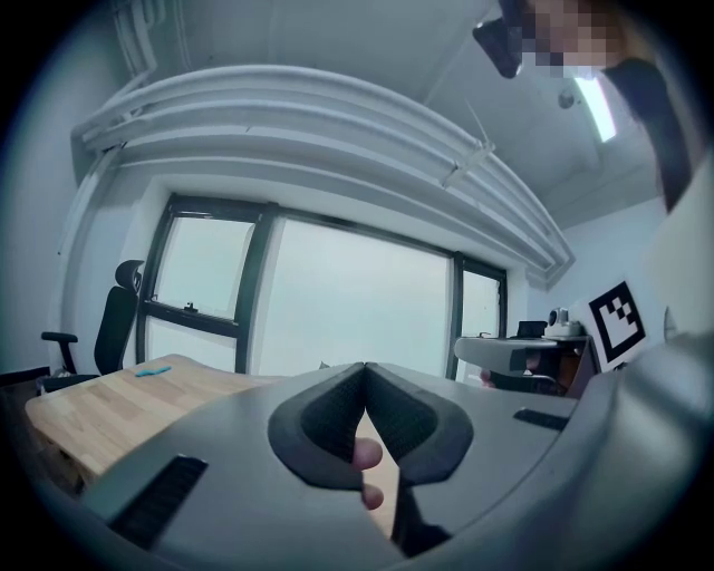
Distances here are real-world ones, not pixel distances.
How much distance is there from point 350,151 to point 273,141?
474 millimetres

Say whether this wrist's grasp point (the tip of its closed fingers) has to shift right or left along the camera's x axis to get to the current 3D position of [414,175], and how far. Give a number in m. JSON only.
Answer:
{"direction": "right", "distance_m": 0.352}

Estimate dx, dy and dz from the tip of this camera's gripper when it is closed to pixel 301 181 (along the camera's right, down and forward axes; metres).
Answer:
(-0.358, -0.666, 0.777)

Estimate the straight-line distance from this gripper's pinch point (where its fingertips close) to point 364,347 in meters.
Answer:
1.171

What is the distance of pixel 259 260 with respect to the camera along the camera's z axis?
0.992 m

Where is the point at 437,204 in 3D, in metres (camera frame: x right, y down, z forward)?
(0.604, -0.617, 1.177)

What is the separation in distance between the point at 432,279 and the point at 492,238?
0.755 meters

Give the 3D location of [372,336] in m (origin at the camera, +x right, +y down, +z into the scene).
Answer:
(0.088, 0.398, 1.231)

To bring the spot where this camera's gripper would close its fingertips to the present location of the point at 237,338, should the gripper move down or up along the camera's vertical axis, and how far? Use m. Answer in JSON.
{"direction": "down", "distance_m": 0.291}

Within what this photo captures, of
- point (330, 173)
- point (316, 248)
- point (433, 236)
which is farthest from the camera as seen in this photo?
point (433, 236)

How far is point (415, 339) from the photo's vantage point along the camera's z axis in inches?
52.63

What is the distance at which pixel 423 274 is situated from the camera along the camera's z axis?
1445 mm

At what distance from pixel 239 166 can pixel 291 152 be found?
34.0 cm

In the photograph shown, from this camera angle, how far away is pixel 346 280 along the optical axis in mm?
1236

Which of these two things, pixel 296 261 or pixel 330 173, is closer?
pixel 330 173

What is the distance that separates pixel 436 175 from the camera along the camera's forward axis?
90.5 cm

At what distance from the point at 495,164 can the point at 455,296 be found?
110.9 centimetres

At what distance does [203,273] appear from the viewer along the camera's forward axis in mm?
925

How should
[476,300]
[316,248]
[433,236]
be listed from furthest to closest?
[476,300], [433,236], [316,248]

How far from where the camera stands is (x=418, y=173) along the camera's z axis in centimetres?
94.6

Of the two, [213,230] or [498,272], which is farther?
[498,272]

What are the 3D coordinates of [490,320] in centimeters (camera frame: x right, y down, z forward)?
(149.2, 42.8, 163.4)

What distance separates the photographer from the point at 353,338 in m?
1.188

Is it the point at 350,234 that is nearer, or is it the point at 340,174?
the point at 340,174

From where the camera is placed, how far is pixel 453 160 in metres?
0.792

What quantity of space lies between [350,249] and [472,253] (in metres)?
1.208

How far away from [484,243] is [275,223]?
5.738 ft
